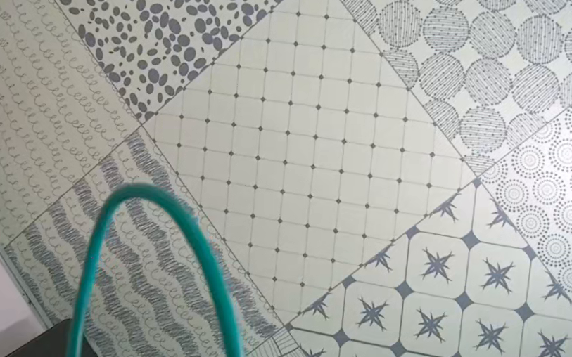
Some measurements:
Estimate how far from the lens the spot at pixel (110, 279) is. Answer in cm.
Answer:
Approximately 73.2 centimetres.
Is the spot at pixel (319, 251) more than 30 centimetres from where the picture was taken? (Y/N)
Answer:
Y.
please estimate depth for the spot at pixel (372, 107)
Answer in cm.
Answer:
Approximately 67.9 centimetres.
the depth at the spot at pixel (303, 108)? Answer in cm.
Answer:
Approximately 68.6 centimetres.
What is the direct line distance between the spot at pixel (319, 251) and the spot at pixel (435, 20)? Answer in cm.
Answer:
Approximately 34.4 centimetres.
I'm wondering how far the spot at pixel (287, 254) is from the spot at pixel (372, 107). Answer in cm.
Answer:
Approximately 23.4 centimetres.
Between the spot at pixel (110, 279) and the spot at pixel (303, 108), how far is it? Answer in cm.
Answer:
Approximately 38.7 centimetres.
